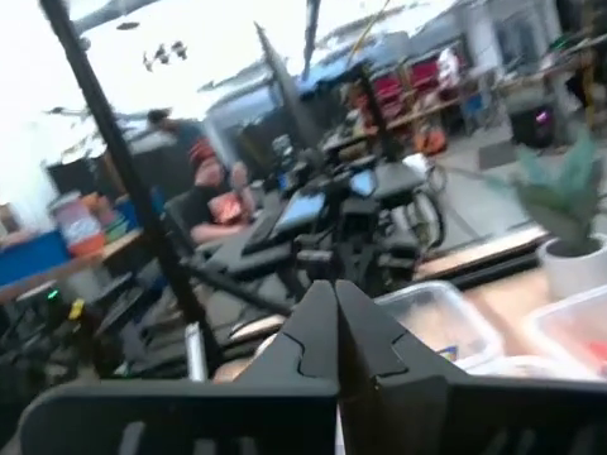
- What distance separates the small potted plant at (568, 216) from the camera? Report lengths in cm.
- Around 62.9 centimetres.
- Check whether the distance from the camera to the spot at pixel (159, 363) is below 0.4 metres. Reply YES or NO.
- NO.
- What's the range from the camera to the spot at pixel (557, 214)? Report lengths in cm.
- 63.2 centimetres from the camera.
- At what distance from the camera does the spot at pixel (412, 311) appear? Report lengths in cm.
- Close to 59.0 centimetres.
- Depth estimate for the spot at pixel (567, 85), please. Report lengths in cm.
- About 509.4 centimetres from the camera.
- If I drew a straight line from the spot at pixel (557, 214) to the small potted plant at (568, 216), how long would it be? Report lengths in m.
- It's about 0.016 metres.
